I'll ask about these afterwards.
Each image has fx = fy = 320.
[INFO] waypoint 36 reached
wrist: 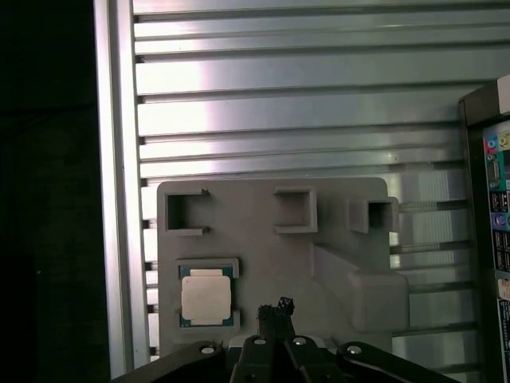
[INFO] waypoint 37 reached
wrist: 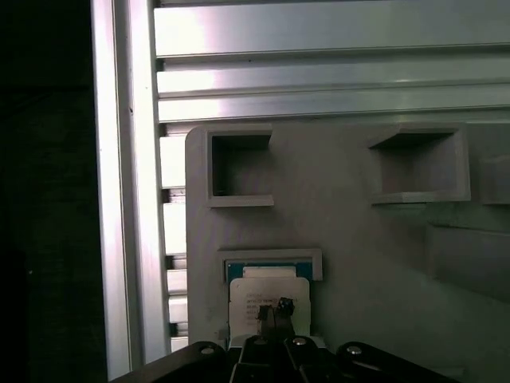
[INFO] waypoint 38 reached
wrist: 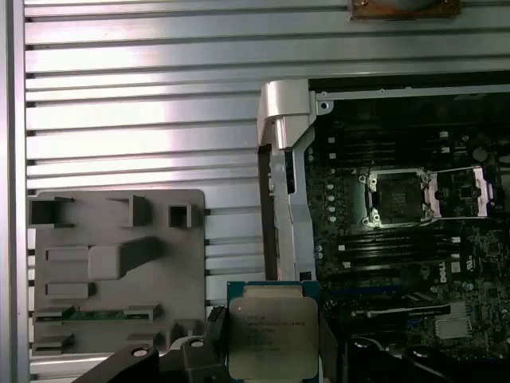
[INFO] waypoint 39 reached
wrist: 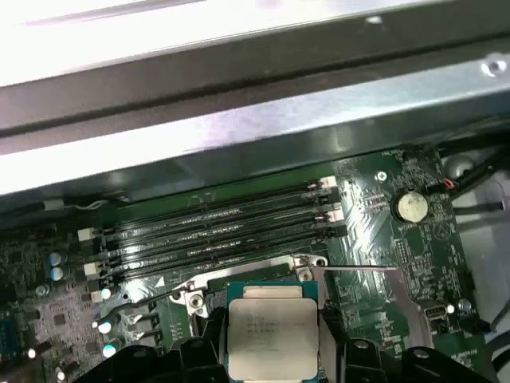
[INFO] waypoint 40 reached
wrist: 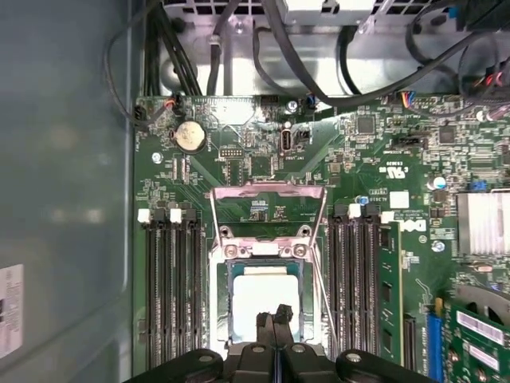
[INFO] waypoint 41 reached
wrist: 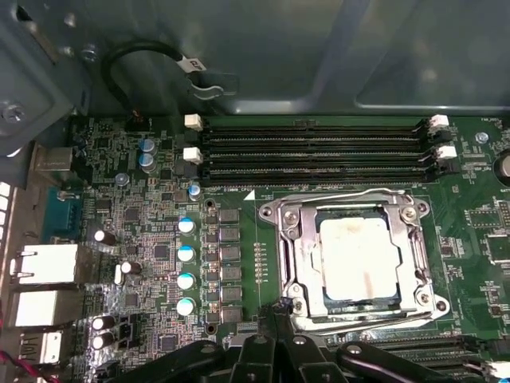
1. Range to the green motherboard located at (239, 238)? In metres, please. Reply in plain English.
Somewhere near 0.177 metres.
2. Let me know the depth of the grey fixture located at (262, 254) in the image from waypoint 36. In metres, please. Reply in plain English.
0.295 metres or so.
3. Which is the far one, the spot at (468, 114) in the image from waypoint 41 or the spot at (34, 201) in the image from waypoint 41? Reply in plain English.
The spot at (468, 114) in the image from waypoint 41 is further away.
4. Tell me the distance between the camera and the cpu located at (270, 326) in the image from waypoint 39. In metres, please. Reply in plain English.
About 0.150 metres from the camera.
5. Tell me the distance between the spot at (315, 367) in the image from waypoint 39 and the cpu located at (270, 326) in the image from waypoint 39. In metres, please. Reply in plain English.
Best guess: 0.029 metres.
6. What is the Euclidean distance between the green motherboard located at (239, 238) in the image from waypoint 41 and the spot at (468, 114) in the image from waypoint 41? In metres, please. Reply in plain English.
Roughly 0.178 metres in a straight line.
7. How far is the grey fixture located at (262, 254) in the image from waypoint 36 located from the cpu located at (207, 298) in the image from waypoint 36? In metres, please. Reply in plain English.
roughly 0.063 metres
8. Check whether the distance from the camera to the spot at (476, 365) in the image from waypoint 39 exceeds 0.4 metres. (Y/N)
N
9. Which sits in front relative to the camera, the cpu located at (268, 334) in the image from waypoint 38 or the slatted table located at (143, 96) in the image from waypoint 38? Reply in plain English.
the cpu
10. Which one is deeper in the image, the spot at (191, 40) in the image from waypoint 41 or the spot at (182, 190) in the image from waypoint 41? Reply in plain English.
That's the spot at (182, 190) in the image from waypoint 41.
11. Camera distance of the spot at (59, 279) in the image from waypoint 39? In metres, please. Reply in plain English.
0.200 metres or so.
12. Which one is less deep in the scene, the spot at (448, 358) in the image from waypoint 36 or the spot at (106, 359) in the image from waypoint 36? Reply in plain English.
It looks like the spot at (448, 358) in the image from waypoint 36 is nearer.
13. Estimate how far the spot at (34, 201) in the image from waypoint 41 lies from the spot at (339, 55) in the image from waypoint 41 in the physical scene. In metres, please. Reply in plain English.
I'd say 0.166 metres.
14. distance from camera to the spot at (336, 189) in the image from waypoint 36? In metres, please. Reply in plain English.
I'd say 0.301 metres.
